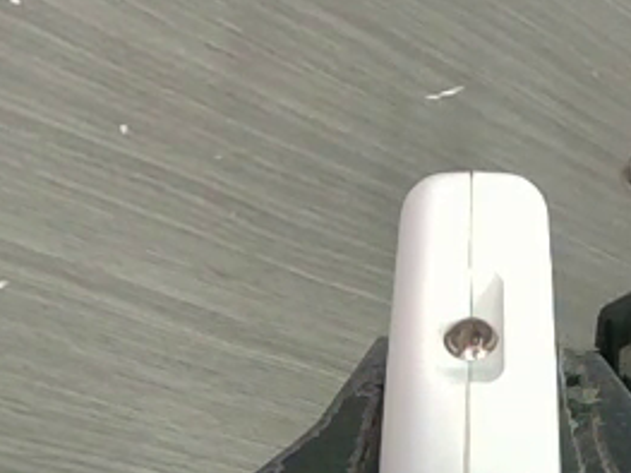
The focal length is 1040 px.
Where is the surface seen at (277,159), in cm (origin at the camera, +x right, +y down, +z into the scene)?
(-1.3, -3.1, 42.2)

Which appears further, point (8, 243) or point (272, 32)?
point (272, 32)

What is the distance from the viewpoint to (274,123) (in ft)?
1.398

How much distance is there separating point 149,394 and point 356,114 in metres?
0.153

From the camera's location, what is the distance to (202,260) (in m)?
0.391

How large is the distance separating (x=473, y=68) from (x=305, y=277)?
151mm

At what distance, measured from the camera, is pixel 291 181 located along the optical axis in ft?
1.386

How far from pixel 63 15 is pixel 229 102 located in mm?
67

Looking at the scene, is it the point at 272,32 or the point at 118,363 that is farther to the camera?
the point at 272,32

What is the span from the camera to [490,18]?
20.31 inches

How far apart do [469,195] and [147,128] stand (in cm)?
29.6

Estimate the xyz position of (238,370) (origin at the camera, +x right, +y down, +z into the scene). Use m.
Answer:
(-0.026, 0.048, 0.385)

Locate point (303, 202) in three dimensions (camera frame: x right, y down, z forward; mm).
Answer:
(-3, -13, 422)

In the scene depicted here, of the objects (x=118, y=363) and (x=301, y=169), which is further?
(x=301, y=169)

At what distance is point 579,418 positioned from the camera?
0.109m

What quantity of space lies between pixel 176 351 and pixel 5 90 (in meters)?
0.105

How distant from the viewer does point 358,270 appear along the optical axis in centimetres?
42.6

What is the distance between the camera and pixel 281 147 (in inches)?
16.70

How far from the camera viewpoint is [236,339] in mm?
389

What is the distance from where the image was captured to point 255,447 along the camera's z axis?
38.0 centimetres

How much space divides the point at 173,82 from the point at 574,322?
0.216 m
